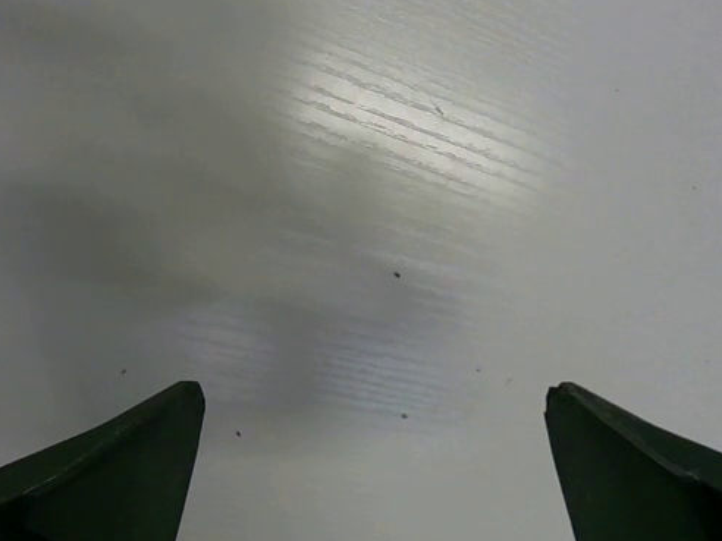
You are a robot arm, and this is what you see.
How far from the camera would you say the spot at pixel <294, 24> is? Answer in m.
0.167
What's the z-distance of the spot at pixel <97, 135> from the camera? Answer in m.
0.166
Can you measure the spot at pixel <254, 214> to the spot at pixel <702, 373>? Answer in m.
0.191
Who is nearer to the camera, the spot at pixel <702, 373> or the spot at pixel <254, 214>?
spot at pixel <254, 214>
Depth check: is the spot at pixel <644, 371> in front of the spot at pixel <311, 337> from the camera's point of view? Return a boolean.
false
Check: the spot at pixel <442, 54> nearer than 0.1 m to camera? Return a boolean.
false
